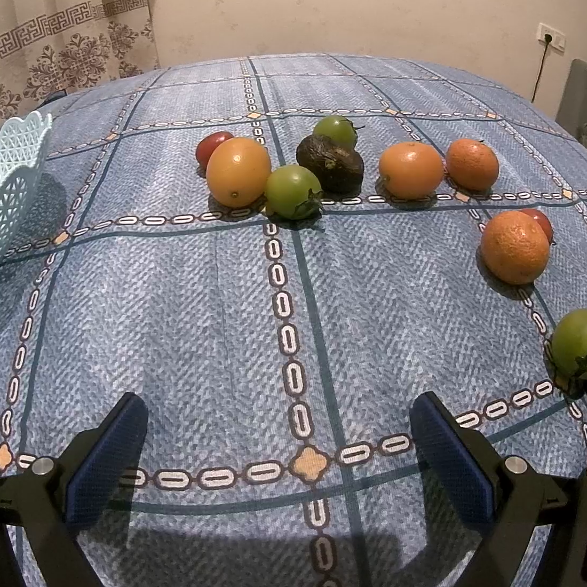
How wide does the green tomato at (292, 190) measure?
2.8 centimeters.
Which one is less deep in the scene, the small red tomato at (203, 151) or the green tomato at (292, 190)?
The green tomato.
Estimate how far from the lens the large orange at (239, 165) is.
15.3 centimeters.
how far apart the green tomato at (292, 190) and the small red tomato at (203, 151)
7.2 centimeters.
